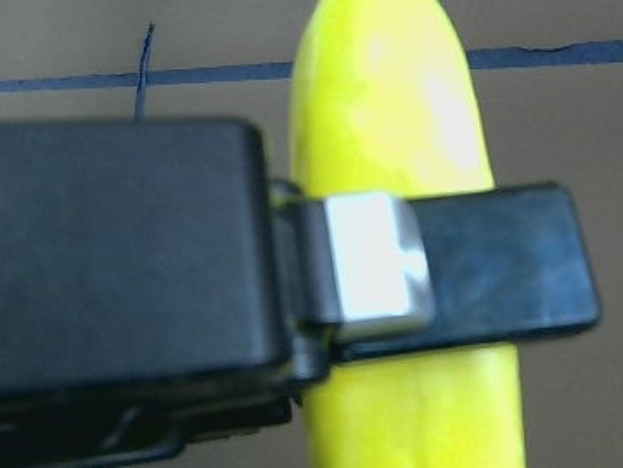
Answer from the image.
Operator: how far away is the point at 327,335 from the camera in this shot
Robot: About 4.1 in.
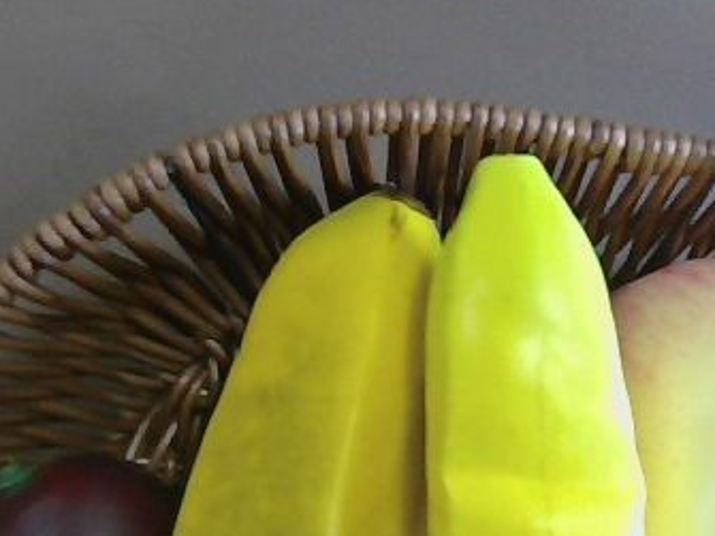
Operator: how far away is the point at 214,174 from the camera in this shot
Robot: About 7.6 in.
